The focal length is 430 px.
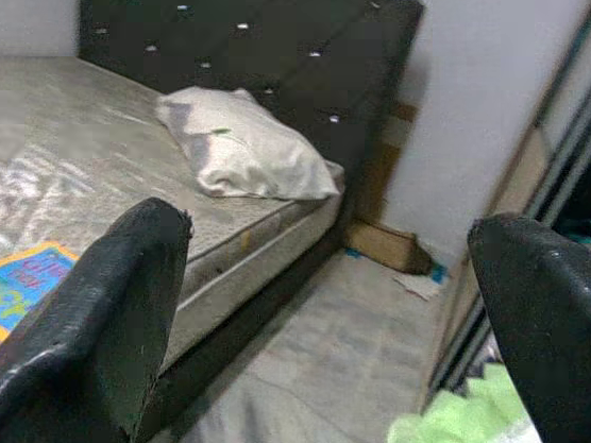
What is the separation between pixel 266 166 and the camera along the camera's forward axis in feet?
3.520

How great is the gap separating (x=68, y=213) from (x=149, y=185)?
21.5 cm

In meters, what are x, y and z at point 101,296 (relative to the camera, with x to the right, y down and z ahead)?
(-0.028, 0.011, 0.063)

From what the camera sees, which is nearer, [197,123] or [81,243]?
[81,243]

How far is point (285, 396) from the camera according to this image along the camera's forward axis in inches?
43.85

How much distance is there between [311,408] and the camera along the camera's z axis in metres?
1.109

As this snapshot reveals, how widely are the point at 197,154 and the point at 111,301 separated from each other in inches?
43.40

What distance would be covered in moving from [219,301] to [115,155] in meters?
0.499

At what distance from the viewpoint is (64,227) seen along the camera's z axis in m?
0.797

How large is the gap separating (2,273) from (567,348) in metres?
0.749

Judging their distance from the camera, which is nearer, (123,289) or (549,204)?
(123,289)

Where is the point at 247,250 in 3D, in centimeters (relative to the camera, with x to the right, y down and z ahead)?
(-10.8, 6.4, 96.6)

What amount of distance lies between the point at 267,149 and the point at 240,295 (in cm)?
36.7

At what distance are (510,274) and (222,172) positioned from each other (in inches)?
38.70

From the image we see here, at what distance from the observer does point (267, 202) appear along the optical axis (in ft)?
3.636

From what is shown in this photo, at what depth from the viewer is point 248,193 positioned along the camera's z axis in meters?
1.095

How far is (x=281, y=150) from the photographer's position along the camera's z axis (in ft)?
3.629

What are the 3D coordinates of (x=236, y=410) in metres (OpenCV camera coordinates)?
(-0.140, 0.447, 1.040)

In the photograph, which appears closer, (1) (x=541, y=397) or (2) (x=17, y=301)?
(1) (x=541, y=397)

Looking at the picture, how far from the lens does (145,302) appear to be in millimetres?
76

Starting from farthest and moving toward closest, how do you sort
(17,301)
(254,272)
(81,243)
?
1. (254,272)
2. (81,243)
3. (17,301)

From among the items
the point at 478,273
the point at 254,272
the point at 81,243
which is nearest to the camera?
the point at 478,273

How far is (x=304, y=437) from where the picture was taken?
3.386 ft
